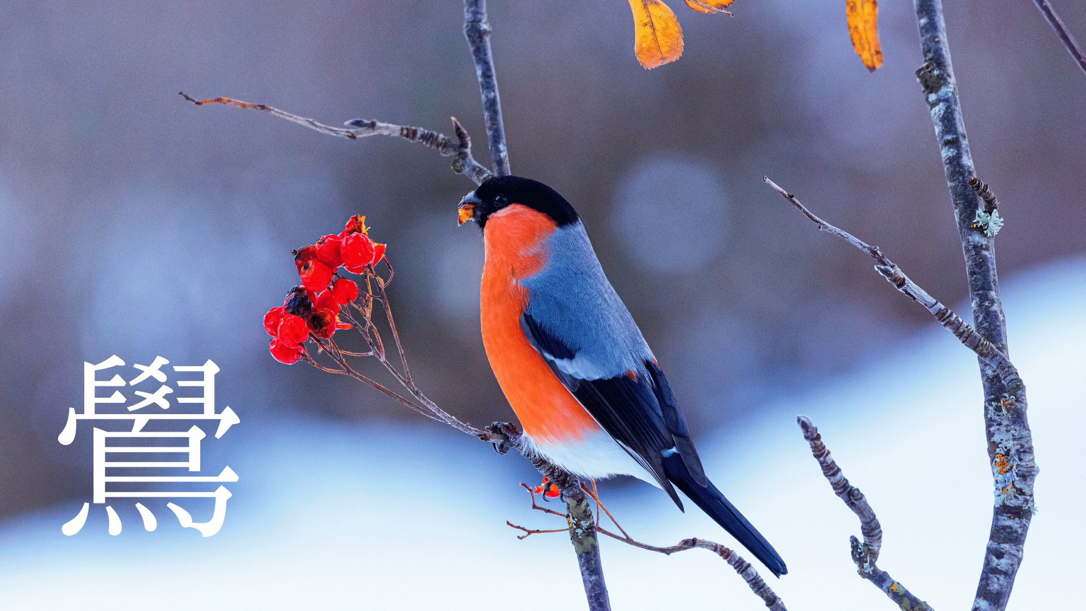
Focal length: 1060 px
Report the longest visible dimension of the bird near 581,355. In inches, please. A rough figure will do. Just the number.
6
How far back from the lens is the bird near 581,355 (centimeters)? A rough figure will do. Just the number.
34
